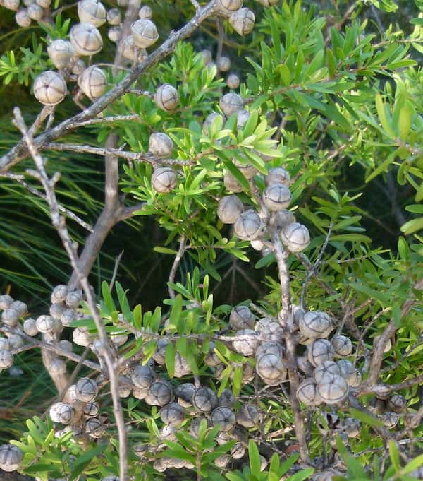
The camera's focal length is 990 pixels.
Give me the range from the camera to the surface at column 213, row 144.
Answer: 24.3 cm.
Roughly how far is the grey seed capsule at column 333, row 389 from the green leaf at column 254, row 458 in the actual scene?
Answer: 2.6 cm.
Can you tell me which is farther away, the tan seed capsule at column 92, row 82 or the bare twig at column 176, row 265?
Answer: The bare twig.
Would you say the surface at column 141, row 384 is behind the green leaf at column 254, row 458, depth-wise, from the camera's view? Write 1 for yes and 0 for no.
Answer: 1
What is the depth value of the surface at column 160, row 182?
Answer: 25.7 cm.
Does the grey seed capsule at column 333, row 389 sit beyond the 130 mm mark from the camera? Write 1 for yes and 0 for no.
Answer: 1
